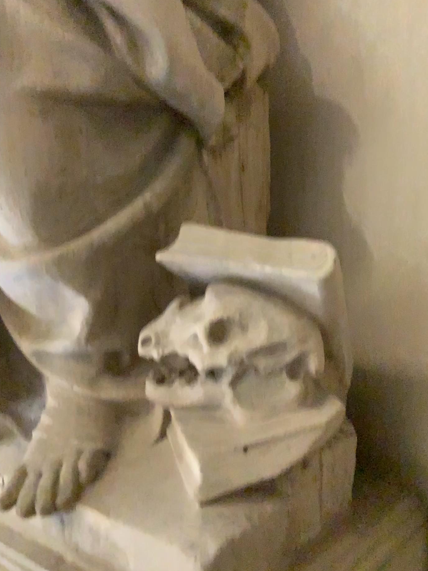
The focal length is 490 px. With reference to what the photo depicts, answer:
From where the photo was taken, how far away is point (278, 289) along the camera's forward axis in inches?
41.2

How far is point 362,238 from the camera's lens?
5.24ft

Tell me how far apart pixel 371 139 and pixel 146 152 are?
0.76 metres

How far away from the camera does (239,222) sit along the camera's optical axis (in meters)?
1.52

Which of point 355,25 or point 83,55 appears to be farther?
point 355,25

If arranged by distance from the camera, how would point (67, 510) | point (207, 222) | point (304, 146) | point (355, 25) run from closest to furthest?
1. point (67, 510)
2. point (207, 222)
3. point (355, 25)
4. point (304, 146)

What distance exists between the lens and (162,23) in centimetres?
112

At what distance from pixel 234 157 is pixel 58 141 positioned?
0.61 metres

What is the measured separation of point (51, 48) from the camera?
39.0 inches

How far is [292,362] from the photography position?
1015 millimetres

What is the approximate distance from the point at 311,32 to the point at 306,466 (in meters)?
1.50

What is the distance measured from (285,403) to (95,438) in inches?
18.2

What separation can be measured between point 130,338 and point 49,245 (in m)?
0.32

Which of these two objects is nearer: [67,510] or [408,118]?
[67,510]

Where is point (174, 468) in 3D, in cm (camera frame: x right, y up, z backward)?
(-8, -39, -106)

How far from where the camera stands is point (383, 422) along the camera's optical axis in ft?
5.02

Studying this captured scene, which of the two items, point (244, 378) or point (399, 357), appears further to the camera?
point (399, 357)

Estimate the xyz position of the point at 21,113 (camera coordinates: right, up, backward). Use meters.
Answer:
(-0.38, 0.34, -0.99)

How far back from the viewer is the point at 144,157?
1.21 m

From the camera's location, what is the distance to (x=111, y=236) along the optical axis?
1104mm

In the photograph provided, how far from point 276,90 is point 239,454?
1475 millimetres

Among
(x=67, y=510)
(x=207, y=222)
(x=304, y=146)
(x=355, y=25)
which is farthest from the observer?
(x=304, y=146)

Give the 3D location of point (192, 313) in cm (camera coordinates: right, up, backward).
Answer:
(-5, -6, -106)
